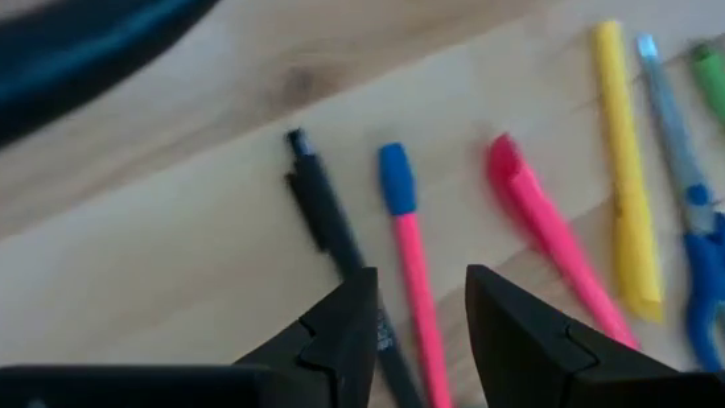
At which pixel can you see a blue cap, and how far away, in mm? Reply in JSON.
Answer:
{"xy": [398, 181], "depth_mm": 153}

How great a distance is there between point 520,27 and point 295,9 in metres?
0.090

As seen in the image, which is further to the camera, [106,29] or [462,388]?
[462,388]

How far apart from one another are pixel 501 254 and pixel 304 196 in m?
0.085

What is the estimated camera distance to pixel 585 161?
0.599 ft

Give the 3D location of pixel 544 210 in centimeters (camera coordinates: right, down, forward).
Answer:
(7.4, 0.3, 16.8)

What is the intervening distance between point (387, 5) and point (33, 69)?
11.2 cm

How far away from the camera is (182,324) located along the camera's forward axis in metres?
0.144

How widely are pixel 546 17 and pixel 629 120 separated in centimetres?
5.7

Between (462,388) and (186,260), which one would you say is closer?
(186,260)

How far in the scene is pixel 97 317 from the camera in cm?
13.7

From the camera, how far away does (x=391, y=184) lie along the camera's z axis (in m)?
0.153

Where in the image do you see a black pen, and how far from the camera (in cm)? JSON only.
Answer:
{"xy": [324, 218], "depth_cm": 15.0}

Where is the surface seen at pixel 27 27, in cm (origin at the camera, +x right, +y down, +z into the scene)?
(-9.6, -5.1, 12.8)

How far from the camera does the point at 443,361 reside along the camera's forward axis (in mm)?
170

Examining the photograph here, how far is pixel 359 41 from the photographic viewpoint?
154 mm

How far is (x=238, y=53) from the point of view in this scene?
0.144 meters

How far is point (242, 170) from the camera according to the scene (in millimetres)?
146

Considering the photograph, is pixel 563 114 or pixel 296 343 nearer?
pixel 296 343
